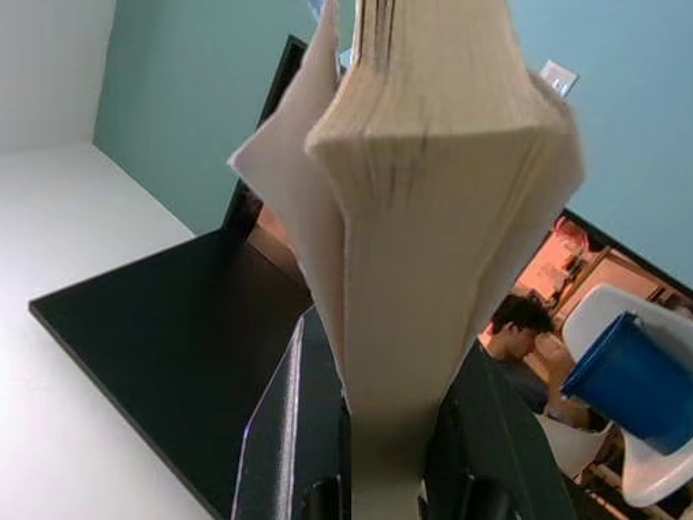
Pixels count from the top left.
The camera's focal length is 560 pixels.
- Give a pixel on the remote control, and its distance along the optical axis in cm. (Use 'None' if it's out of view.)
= None
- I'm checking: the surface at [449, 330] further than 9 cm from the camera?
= nope
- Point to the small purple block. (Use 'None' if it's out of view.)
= None
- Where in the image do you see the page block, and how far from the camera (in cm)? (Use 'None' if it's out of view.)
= [440, 162], 5.8 cm
